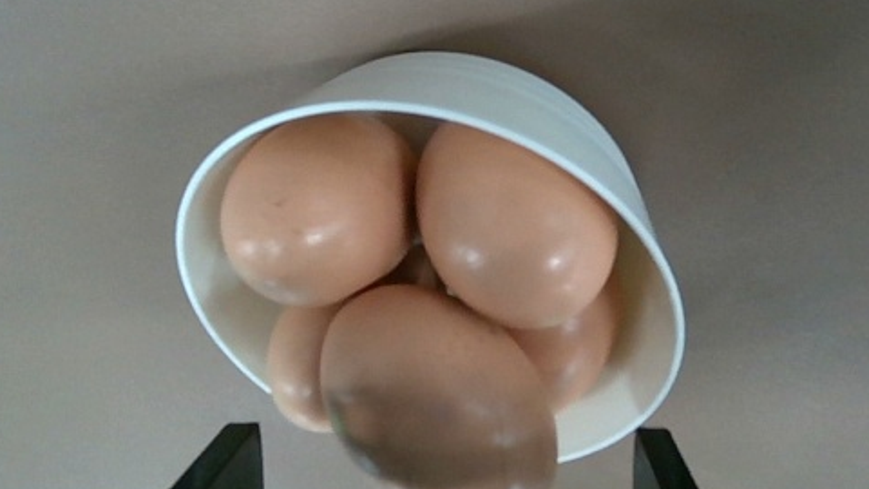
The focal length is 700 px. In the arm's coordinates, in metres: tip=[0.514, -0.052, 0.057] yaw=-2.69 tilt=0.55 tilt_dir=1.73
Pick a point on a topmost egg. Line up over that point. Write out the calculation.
Topmost egg: pixel (437, 404)
Spot straight below the gripper: (454, 447)
Gap right in the image ≈ -0.002 m
Gap up in the image ≈ 0.022 m
Image right, in the arm's axes = (cos(yaw), sin(yaw)) = (cos(-2.69), sin(-2.69)) = (-0.900, -0.436)
Image up, in the arm's axes = (-sin(yaw), cos(yaw)) = (0.436, -0.900)
Move = gap right × image right + gap up × image up = -0.002 × (-0.900, -0.436) + 0.022 × (0.436, -0.900) = (0.011, -0.019) m
Target = tip + move = (0.514, -0.052) + (0.011, -0.019) = (0.525, -0.071) m
Length of the move = √(0.011² + (-0.019)²) = 0.022 m
Lined up to begin with (within 0.02 m)? 0.022 ≥ 0.02, so no
